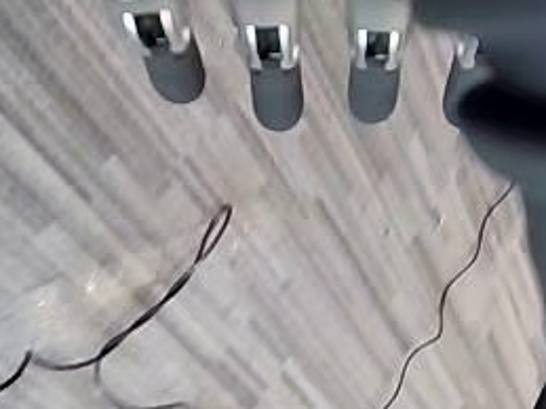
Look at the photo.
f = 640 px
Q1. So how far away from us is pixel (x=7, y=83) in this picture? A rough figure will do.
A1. 26 in from the camera.

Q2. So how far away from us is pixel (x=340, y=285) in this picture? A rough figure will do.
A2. 41 in from the camera.

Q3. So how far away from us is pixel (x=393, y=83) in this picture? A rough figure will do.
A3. 7 in from the camera.

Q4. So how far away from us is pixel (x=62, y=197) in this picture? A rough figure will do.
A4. 28 in from the camera.

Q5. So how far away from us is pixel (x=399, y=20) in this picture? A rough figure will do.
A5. 6 in from the camera.

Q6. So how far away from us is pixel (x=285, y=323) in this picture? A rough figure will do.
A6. 38 in from the camera.

